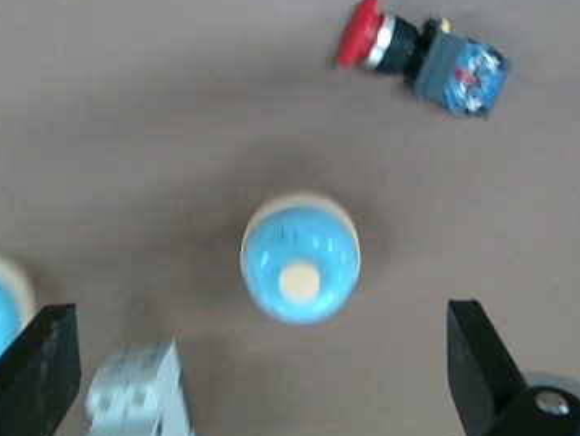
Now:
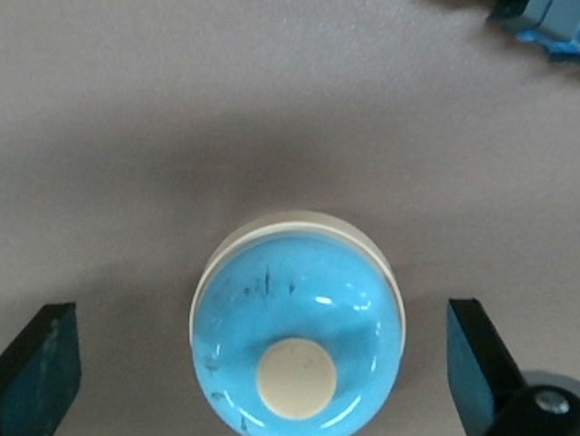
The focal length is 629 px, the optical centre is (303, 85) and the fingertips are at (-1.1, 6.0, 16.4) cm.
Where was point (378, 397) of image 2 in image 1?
[343, 297]
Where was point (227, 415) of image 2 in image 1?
[263, 304]
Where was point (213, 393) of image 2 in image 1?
[255, 291]
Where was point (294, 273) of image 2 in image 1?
[297, 229]
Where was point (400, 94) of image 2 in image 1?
[353, 126]
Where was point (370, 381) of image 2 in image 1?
[339, 287]
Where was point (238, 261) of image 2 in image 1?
[268, 223]
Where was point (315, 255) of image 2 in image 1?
[308, 219]
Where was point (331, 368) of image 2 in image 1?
[317, 278]
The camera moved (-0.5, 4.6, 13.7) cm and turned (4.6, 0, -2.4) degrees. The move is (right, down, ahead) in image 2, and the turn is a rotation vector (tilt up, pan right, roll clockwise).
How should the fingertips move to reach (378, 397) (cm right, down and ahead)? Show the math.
Match in image 1: (343, 297)
Lens distortion: small
With the camera's turn undone = (343, 297) rotated by (-4.6, 0, 2.4) degrees = (334, 356)
Disparity in x = 334 - 378 = -44 px
Pixels from centre = 334 - 303 = 31 px
Depth = (focal length × move right - pixels from centre × move ahead) / disparity = (629 × (-0.5) - 31 × 13.7) / (-44) = (-314.5 - 424.7) / (-44) = -739.2 / (-44) = 16.8 cm
Right of the camera = (x - centre x) × depth / focal length = (378 - 303) × 16.8 / 629 = 2.0 cm
Down from the camera = (y - centre y) × depth / focal length = (397 - 85) × 16.8 / 629 = 8.3 cm
From the fingertips = (right, down, depth) - fingertips = (2.0, 8.3, 16.8) - (-1.1, 6.0, 16.4) = (3.1, 2.3, 0.4) cm
Between the fingers? no
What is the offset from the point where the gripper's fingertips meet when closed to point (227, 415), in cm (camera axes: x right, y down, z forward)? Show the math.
Match in image 1: (263, 304)
Lens distortion: small
With the camera's turn undone = (263, 304) rotated by (-4.6, 0, 2.4) degrees = (251, 360)
Disparity in y = 360 - 415 = -55 px
Pixels from centre = 360 - 85 = 275 px
Depth = (focal length × move down - pixels from centre × move ahead) / disparity = (629 × 4.6 - 275 × 13.7) / (-55) = (2893.4 - 3767.5) / (-55) = -874.1 / (-55) = 15.9 cm
Right of the camera = (x - centre x) × depth / focal length = (227 - 303) × 15.9 / 629 = -1.9 cm
Down from the camera = (y - centre y) × depth / focal length = (415 - 85) × 15.9 / 629 = 8.3 cm
From the fingertips = (right, down, depth) - fingertips = (-1.9, 8.3, 15.9) - (-1.1, 6.0, 16.4) = (-0.8, 2.3, -0.5) cm
Between the fingers? no
